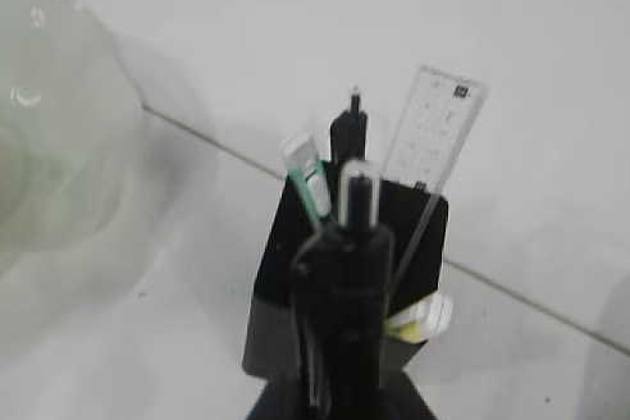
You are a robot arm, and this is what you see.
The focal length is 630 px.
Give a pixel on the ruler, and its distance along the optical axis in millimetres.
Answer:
x=430, y=142, 270mm
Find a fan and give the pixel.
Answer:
I can't tell, because I don't see any fan.
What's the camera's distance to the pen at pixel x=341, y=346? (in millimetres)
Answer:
About 103mm from the camera.
